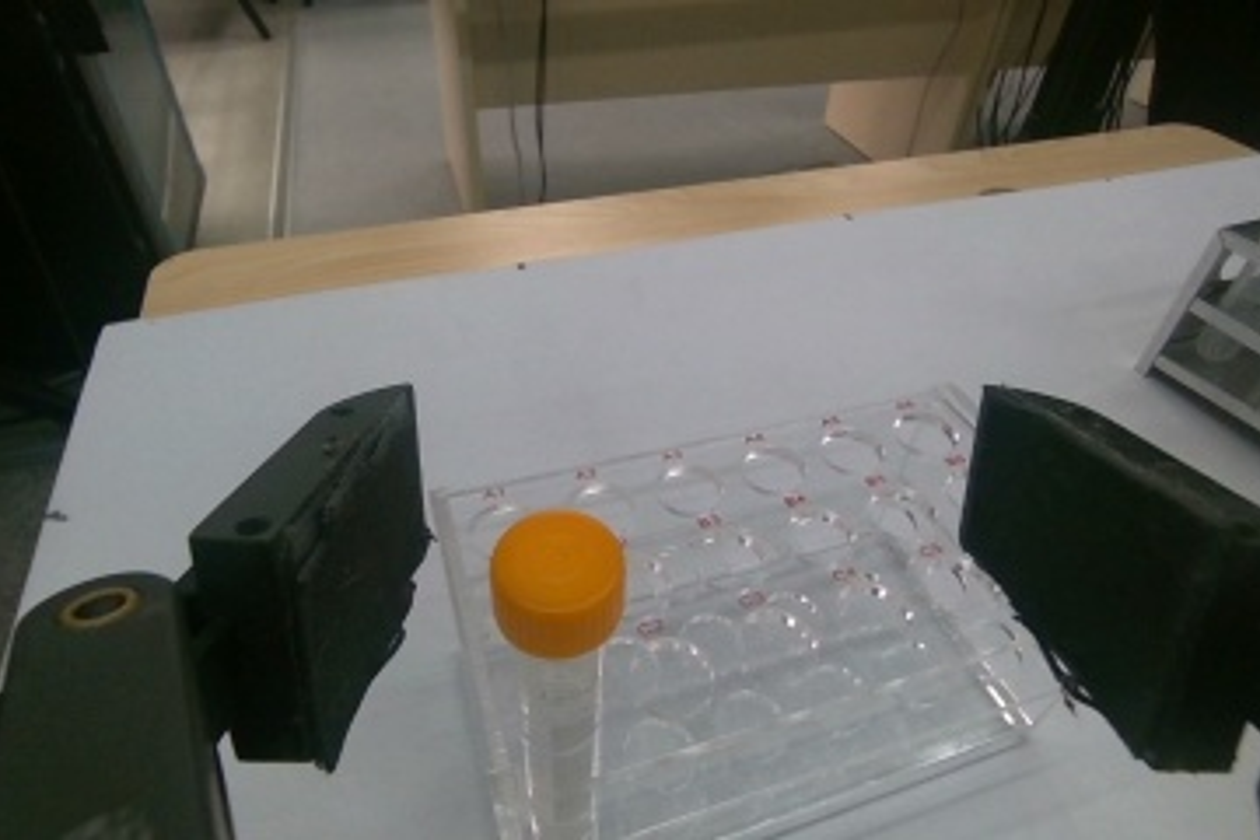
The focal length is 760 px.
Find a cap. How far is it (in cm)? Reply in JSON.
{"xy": [558, 554], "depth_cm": 11.5}
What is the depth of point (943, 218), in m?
0.457
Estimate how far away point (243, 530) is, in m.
0.069
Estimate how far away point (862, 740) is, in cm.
21.4
